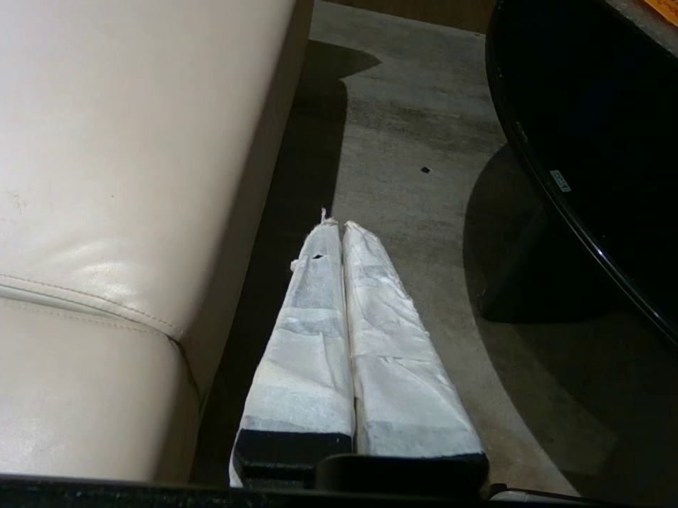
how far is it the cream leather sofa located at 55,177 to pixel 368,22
Just about 45.9 inches.
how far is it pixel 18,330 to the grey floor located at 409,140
Just about 36.4 inches.
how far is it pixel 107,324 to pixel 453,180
Just about 33.8 inches.
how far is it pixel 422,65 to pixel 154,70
Just about 37.7 inches.
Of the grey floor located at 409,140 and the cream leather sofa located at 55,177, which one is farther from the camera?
The grey floor sits farther back.
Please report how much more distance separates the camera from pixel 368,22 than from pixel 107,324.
The gap is 39.6 inches.
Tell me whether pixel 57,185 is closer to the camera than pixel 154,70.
yes
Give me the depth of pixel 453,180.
That's 40.4 inches.
